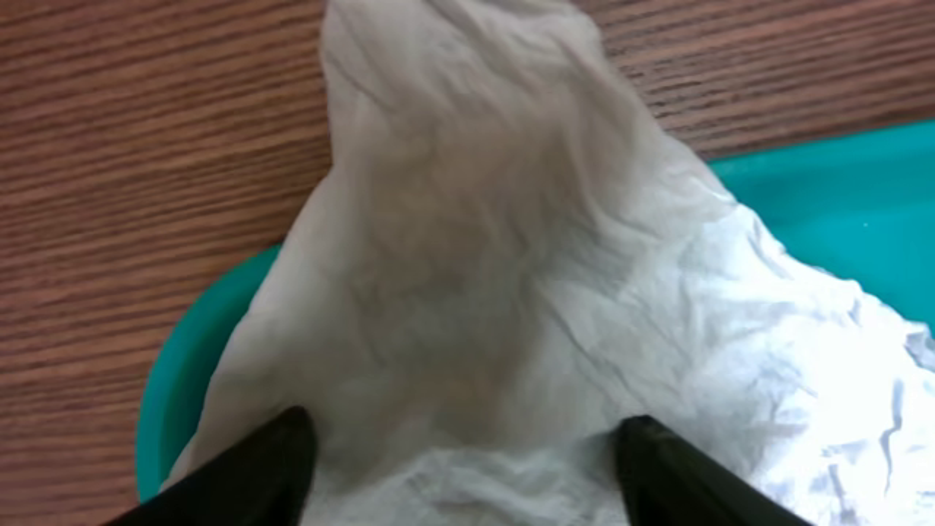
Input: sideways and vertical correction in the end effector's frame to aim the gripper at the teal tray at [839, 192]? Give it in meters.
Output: 0.069 meters right, 0.046 meters up.
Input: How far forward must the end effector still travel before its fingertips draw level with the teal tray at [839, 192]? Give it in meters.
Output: 0.013 meters.
